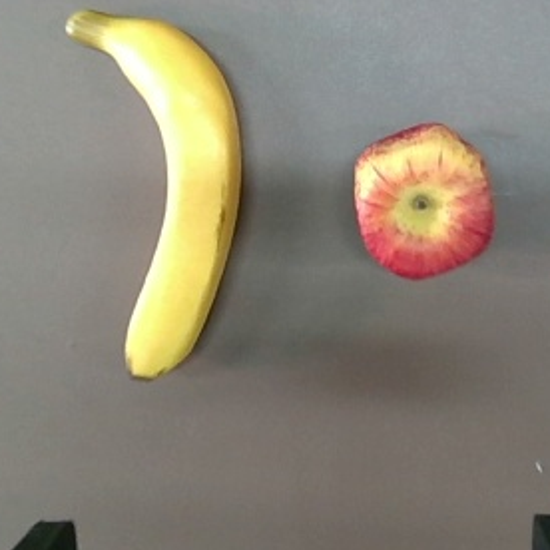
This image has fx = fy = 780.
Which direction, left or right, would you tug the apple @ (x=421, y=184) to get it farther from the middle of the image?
Right.
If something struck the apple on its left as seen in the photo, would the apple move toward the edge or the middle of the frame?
The edge.
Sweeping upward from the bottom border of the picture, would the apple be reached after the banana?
No.
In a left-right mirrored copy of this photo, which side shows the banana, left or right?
Right.
